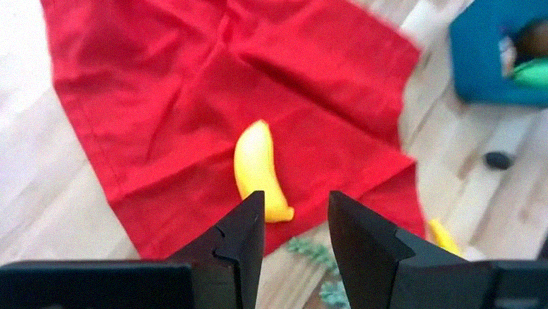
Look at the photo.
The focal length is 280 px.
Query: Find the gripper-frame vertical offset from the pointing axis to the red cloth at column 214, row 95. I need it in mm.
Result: Up: 20 mm
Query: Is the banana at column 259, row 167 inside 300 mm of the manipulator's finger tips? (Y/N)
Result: Y
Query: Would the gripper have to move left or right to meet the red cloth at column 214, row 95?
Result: Left
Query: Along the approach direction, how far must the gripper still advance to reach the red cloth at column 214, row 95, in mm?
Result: 174 mm
